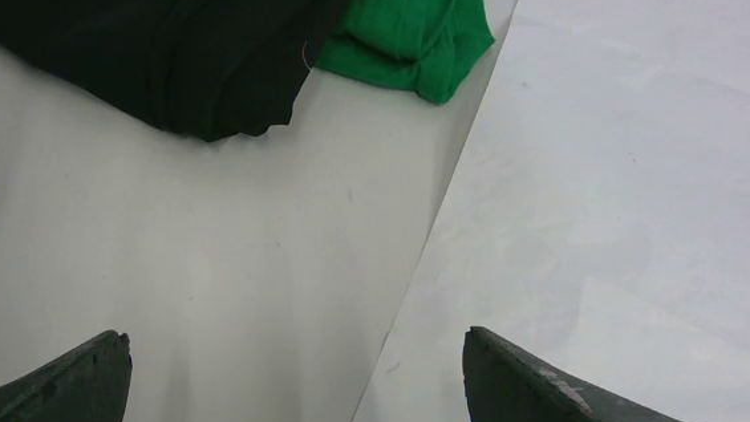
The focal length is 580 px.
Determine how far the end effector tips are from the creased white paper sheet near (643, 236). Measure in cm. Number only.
16.2

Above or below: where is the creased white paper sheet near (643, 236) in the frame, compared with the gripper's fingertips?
above

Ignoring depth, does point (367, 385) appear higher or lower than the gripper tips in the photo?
lower

